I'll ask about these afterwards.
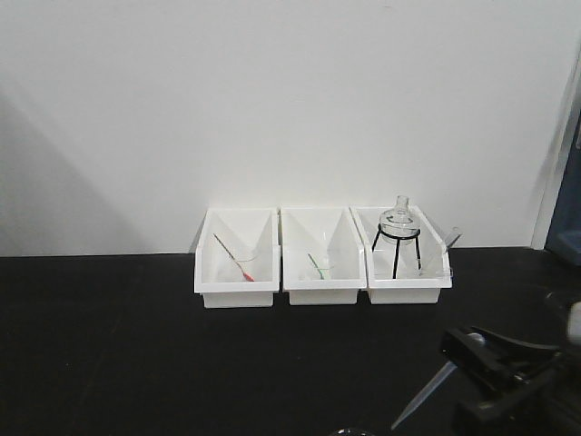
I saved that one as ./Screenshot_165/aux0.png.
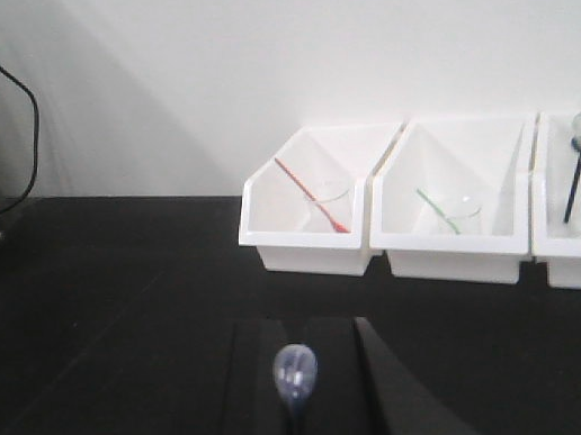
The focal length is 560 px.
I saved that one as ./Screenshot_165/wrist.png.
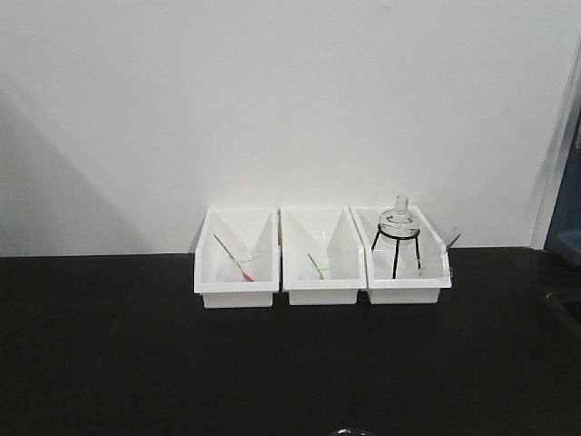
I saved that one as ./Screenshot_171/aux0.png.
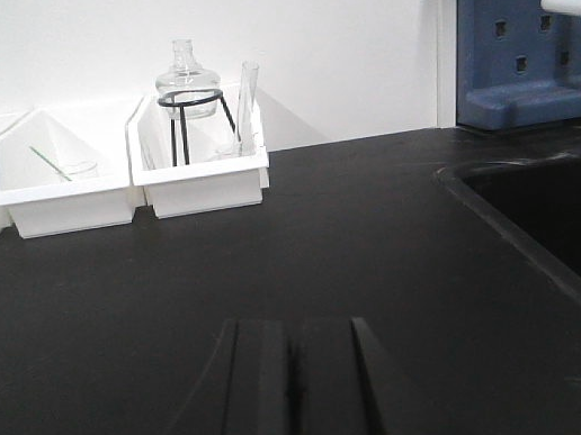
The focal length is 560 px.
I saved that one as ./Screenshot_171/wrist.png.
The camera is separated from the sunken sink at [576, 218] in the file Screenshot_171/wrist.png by 59.9 cm.
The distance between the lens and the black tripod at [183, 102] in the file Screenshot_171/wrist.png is 65.9 cm.
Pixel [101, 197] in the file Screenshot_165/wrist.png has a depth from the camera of 106.3 cm.
